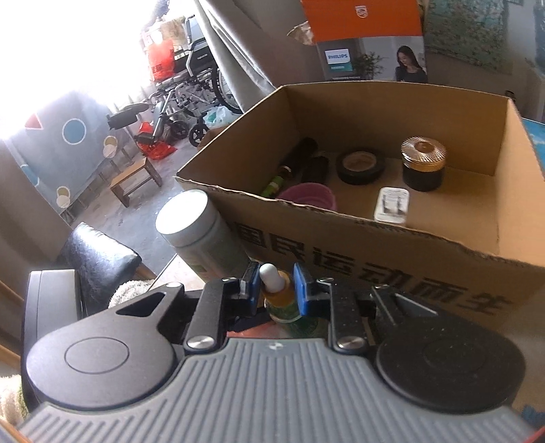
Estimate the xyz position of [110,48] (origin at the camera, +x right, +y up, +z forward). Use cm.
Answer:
(-144.6, 139.2, 153.4)

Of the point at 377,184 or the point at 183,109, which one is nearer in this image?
the point at 377,184

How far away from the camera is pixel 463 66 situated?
102.3cm

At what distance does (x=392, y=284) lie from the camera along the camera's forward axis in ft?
0.54

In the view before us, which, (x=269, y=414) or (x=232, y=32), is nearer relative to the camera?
(x=269, y=414)

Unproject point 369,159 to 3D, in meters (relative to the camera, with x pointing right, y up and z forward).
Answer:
(0.124, 0.065, 0.322)

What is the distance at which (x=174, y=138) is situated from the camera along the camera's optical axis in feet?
6.44

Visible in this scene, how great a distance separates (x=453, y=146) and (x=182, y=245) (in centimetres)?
32.4

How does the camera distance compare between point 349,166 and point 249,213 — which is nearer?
point 249,213

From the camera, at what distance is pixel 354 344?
0.184 ft

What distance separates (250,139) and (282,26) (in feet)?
4.14

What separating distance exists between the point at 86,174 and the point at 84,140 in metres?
0.29

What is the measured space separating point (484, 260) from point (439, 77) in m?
1.64

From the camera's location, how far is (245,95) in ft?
4.50

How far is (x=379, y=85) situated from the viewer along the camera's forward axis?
0.27 metres

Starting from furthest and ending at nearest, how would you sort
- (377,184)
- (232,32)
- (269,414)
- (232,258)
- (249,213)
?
1. (232,32)
2. (377,184)
3. (232,258)
4. (249,213)
5. (269,414)

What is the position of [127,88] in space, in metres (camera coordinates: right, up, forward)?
(-1.332, 1.073, 1.804)

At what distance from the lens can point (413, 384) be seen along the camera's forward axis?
39 millimetres

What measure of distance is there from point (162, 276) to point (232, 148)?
0.19m

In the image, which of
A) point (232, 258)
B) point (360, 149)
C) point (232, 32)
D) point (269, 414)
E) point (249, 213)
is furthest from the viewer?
point (232, 32)

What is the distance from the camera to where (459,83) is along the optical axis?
111.2cm

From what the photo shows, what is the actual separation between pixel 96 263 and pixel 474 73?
74.98 inches

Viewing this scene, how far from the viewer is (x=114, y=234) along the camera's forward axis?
133.7cm
